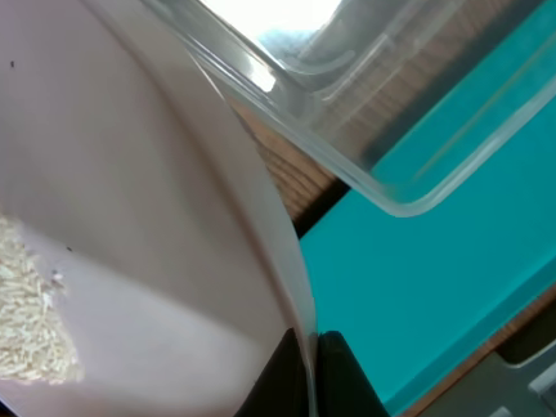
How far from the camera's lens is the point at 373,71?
241 millimetres

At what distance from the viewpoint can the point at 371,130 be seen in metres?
0.267

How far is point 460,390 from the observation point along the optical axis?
0.520 m

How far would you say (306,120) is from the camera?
0.810ft

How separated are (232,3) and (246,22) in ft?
0.037

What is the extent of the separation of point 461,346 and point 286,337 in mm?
447

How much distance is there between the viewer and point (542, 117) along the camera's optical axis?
307mm

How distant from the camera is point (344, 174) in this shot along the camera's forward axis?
0.152 meters

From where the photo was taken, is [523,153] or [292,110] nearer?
[292,110]

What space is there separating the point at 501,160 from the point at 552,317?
0.284 meters

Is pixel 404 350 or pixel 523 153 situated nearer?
pixel 523 153

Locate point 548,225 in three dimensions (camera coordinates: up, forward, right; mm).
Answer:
(-17, 392, 269)

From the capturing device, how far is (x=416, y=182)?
0.572 feet

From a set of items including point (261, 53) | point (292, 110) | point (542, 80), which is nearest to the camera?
point (542, 80)

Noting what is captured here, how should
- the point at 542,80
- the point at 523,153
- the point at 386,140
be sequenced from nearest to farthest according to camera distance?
1. the point at 542,80
2. the point at 386,140
3. the point at 523,153

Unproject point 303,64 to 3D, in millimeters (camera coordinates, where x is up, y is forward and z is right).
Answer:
(79, 228, 14)

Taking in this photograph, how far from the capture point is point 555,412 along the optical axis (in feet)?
1.455

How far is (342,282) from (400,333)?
0.120 metres

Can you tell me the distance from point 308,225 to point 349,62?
11.8cm

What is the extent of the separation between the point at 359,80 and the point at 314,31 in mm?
41

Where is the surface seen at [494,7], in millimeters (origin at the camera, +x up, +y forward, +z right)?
(123, 241, 133)

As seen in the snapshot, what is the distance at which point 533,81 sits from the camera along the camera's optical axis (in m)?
0.161

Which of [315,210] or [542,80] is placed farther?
[315,210]
